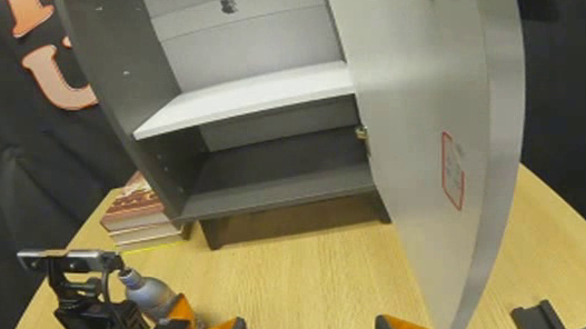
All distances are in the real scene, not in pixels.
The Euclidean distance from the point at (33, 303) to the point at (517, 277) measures 114.8 centimetres.
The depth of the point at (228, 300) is 57.0 centimetres.
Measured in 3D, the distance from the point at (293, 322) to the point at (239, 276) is 17.2 centimetres.
